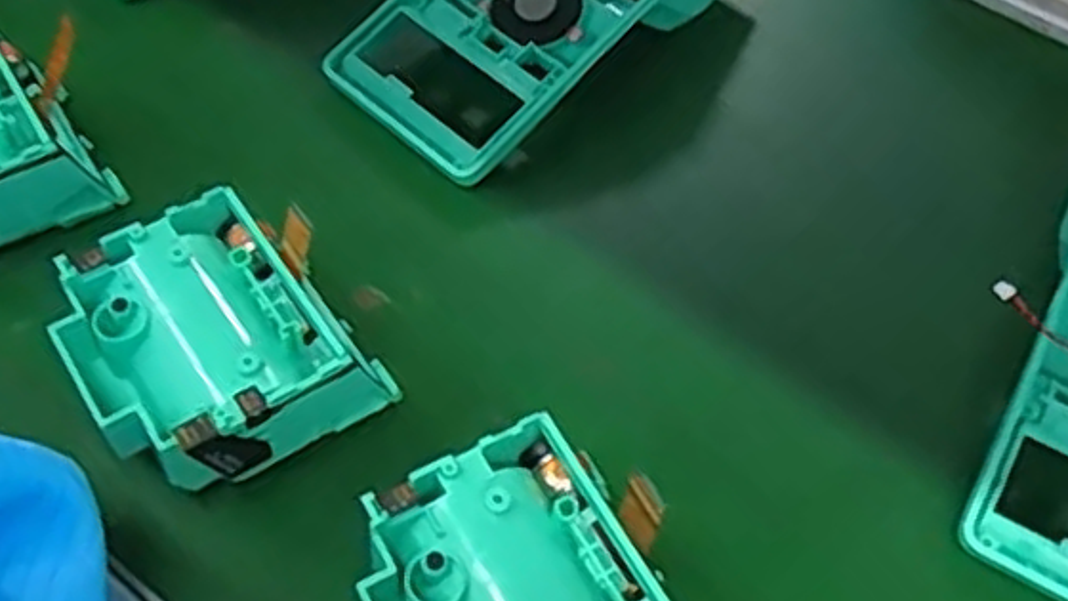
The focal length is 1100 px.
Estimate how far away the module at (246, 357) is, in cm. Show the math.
Edges: (85, 407), (316, 290)
Real span ≈ 7.5 cm
Apparent span = √((316 - 85)² + (407 - 290)²) = 259 px
Distance from the camera = focal length · real span / apparent span = 1100 · 7.5 / 259 = 31.9 cm
